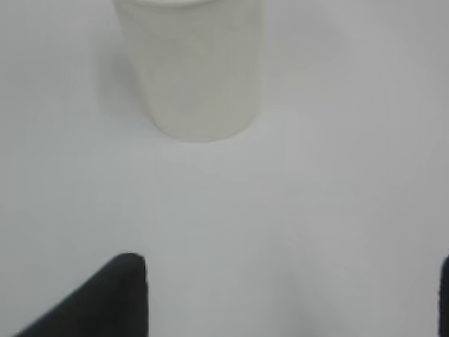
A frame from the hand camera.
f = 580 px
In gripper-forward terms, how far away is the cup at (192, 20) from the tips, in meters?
Roughly 0.111 m
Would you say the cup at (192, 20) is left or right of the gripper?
Left
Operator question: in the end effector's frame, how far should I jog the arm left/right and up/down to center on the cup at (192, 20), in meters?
0.036 m left, then 0.042 m up
